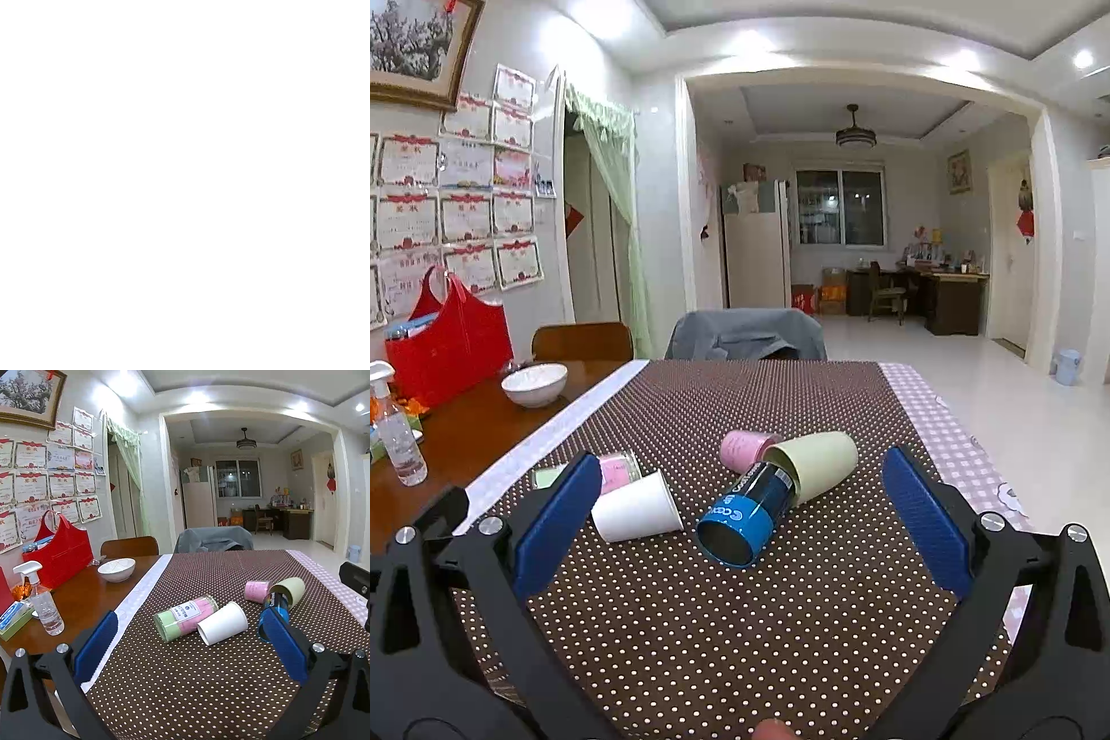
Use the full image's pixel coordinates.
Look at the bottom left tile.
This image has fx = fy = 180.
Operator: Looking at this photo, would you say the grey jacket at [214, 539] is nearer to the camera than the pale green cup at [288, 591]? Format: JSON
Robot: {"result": false}
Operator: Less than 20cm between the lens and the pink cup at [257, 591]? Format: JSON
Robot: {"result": false}
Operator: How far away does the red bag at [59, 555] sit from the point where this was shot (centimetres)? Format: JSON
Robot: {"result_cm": 68.8}
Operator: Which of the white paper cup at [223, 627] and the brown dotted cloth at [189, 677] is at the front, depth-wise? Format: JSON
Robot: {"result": "brown dotted cloth"}
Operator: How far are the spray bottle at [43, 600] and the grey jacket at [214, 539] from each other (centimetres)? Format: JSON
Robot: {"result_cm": 98.6}
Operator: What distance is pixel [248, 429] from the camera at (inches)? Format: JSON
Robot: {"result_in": 121.8}
